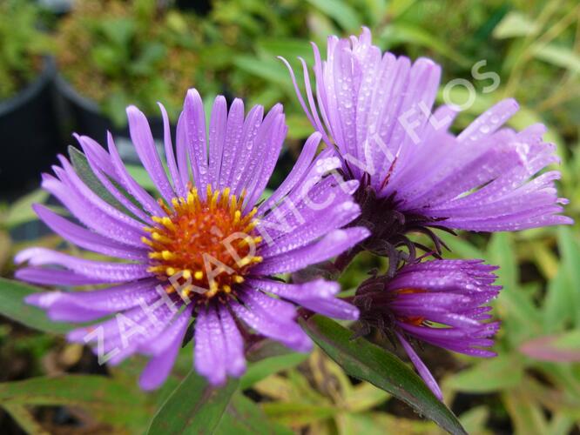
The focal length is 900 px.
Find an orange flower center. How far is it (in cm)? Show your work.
Position in the image: (204, 243)
Opposite edges: (150, 271), (256, 210)
Size in pixels = sqrt((256 - 150)^2 + (271 - 210)^2) = 122 px
Real size ≈ 1.5 cm
Depth = focal length * real size / size in pixels = 900 * 1.5 / 122 = 11.1 cm
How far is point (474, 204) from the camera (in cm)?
9.6
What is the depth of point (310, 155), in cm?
9.8
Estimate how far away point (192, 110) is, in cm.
10.1
